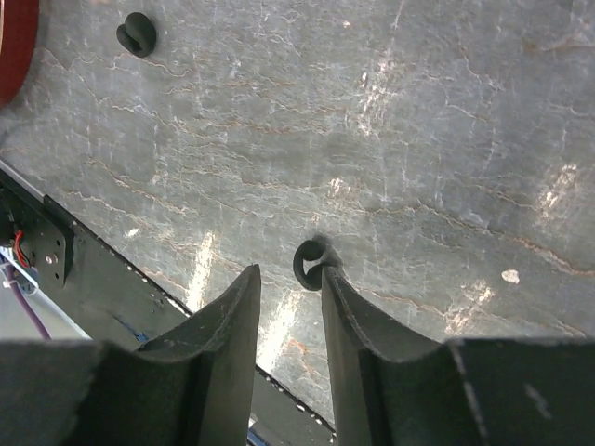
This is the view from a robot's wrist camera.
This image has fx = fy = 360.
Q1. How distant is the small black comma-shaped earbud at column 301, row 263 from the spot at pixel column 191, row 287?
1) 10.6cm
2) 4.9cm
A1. 1

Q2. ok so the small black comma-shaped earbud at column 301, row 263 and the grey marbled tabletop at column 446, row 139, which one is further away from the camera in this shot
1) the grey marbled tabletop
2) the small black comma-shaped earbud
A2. 2

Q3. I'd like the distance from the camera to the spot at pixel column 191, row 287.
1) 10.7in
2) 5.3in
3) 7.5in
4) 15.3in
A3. 1

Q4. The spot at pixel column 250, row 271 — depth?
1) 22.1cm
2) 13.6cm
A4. 2

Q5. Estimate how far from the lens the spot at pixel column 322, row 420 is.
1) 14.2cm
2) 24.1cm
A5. 2

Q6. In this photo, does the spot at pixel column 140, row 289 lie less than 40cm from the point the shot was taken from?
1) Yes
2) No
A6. 1

